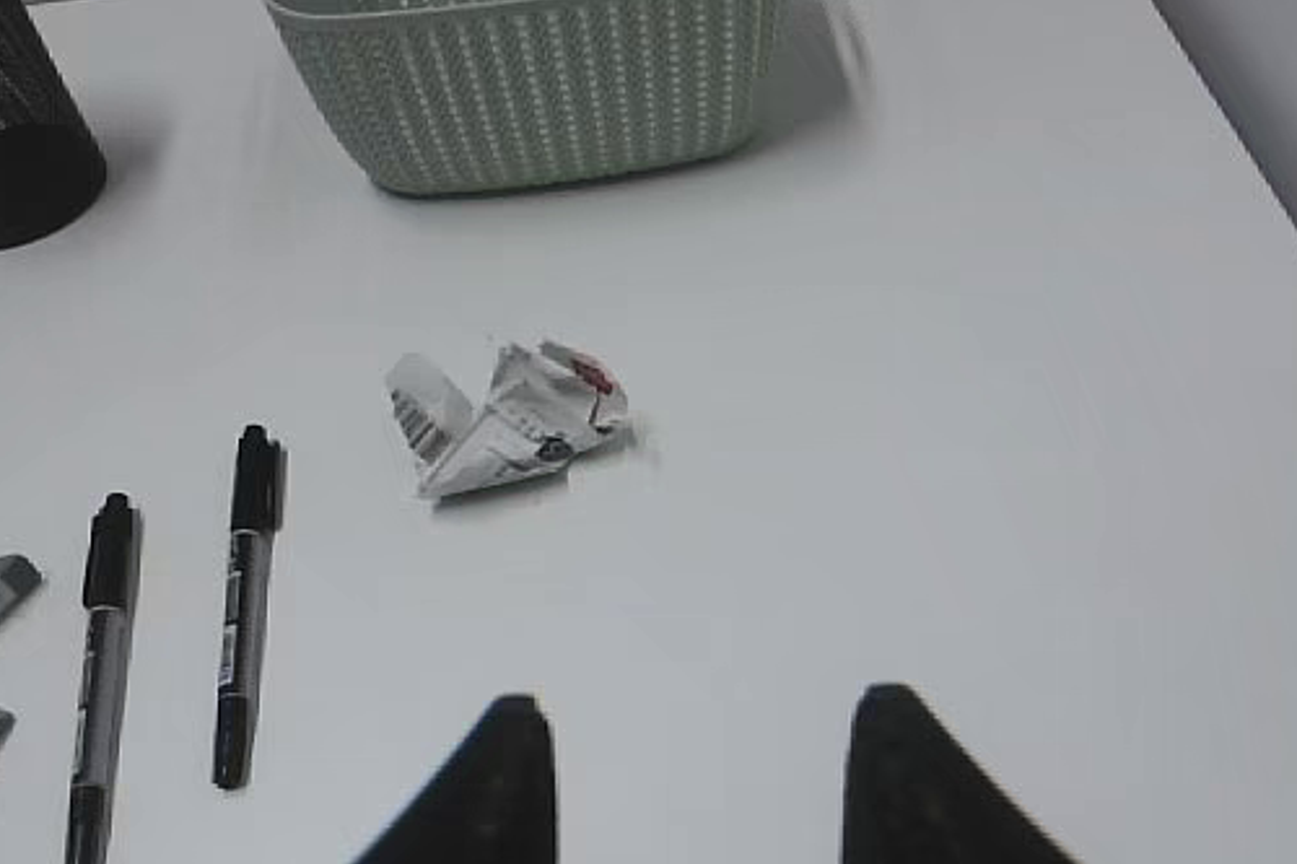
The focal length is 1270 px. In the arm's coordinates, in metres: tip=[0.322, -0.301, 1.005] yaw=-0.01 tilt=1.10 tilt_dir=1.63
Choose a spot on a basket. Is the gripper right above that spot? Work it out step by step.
Basket: at (465, 71)
Spot straight below the gripper: below the image
Gap right in the image ≈ -0.101 m
Gap up in the image ≈ 0.374 m
Image right, in the arm's axes = (cos(yaw), sin(yaw)) = (cos(-0.01), sin(-0.01)) = (1.000, -0.010)
Image up, in the arm's axes = (-sin(yaw), cos(yaw)) = (0.010, 1.000)
Move = gap right × image right + gap up × image up = -0.101 × (1.000, -0.010) + 0.374 × (0.010, 1.000) = (-0.097, 0.375) m
Goal = tip + move = (0.322, -0.301) + (-0.097, 0.375) = (0.225, 0.074) m
Distance to move = √((-0.097)² + 0.375²) = 0.387 m
Lined up (within 0.02 m)? 0.387 ≥ 0.02, so no
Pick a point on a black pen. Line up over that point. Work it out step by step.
Black pen: at (258, 486)
Spot straight below the gripper: below the image
Gap right in the image ≈ -0.173 m
Gap up in the image ≈ 0.229 m
Image right, in the arm's axes = (cos(yaw), sin(yaw)) = (cos(-0.01), sin(-0.01)) = (1.000, -0.010)
Image up, in the arm's axes = (-sin(yaw), cos(yaw)) = (0.010, 1.000)
Move = gap right × image right + gap up × image up = -0.173 × (1.000, -0.010) + 0.229 × (0.010, 1.000) = (-0.171, 0.231) m
Goal = tip + move = (0.322, -0.301) + (-0.171, 0.231) = (0.151, -0.070) m
Distance to move = √((-0.171)² + 0.231²) = 0.287 m
Lined up to begin with (within 0.02 m)? 0.287 ≥ 0.02, so no
